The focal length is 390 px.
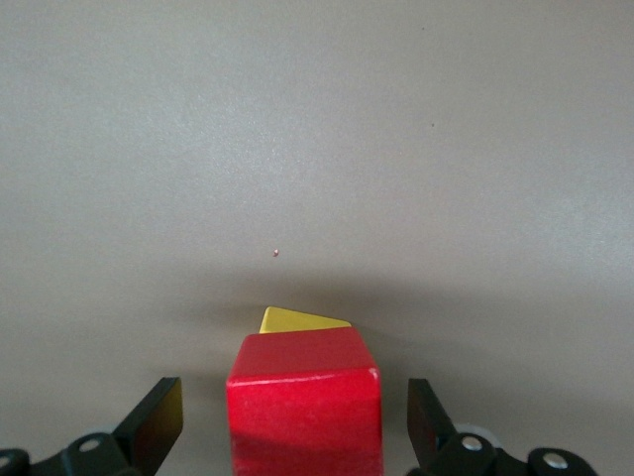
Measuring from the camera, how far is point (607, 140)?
22.4cm

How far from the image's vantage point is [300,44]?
0.208 metres

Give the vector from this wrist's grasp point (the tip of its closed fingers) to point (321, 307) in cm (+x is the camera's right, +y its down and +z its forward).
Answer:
(1.1, -2.5, 5.6)

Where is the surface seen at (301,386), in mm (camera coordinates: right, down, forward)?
(-6, 48, 128)

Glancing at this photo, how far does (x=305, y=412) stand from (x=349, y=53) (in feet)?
0.596

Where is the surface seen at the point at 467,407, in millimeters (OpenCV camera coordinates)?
(89, 100, 231)

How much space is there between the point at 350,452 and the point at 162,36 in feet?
0.713

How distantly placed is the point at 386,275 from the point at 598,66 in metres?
0.172

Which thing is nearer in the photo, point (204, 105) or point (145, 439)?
point (145, 439)

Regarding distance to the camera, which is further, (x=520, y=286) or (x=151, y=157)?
(x=520, y=286)

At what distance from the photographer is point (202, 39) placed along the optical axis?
8.05 inches

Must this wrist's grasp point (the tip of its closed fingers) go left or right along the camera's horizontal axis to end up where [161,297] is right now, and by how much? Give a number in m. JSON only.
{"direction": "left", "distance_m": 0.078}

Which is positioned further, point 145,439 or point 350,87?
point 350,87

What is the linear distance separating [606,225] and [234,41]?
24.0 cm

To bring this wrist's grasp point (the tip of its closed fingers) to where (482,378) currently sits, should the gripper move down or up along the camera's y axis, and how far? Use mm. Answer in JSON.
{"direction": "down", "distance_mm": 20}

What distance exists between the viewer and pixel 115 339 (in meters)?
0.213

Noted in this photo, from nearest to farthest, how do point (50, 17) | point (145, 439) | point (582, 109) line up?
1. point (145, 439)
2. point (50, 17)
3. point (582, 109)

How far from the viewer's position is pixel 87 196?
0.678 ft

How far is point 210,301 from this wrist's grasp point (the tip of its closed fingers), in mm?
78

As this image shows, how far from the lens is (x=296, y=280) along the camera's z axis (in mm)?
218

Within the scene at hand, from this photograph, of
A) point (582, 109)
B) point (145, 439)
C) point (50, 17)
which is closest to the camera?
point (145, 439)

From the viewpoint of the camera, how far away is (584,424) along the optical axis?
23.7 cm

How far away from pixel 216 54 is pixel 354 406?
0.187 m

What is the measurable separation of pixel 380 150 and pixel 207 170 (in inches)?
3.81

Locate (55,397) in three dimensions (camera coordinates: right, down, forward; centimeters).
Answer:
(-14.8, 8.7, 21.3)

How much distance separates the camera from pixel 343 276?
0.720 ft

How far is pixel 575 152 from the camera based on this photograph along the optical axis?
0.733ft
